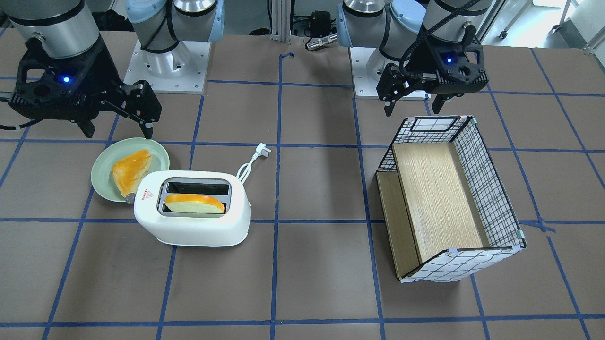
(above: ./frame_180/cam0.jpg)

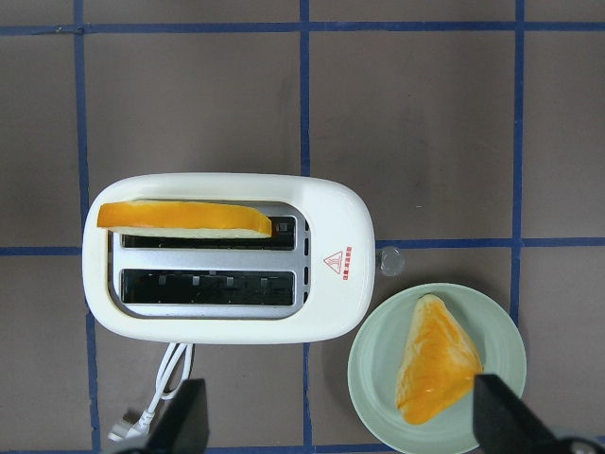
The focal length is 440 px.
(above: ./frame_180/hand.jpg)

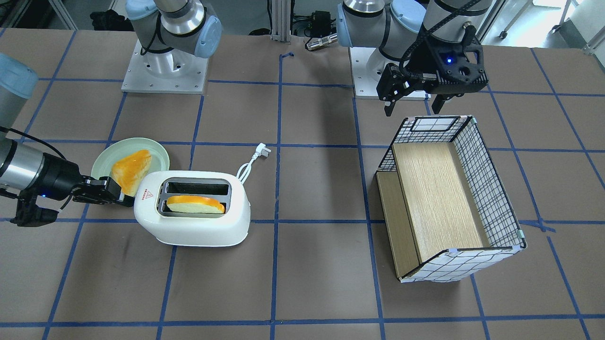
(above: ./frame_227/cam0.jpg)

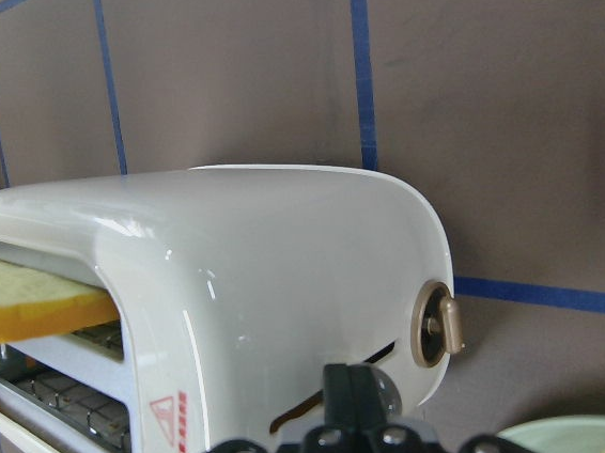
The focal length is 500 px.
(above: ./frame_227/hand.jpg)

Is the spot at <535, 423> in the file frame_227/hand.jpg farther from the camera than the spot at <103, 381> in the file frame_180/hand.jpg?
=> no
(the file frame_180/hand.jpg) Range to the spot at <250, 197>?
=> 12.9 inches
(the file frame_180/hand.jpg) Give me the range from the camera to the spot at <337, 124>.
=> 19.1 inches
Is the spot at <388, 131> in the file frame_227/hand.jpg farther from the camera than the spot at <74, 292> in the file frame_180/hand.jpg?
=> no
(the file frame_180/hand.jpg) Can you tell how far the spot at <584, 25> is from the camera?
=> 19.0 inches
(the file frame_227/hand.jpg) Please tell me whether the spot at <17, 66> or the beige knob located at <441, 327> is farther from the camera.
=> the spot at <17, 66>
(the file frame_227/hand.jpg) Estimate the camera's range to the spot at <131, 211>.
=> 6.6 inches
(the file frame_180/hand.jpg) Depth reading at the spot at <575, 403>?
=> 20.2 inches
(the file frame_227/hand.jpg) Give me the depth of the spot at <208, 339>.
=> 5.5 inches
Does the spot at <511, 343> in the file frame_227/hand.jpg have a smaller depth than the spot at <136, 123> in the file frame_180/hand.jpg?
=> yes
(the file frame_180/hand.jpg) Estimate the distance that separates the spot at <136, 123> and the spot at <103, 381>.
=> 11.5 inches
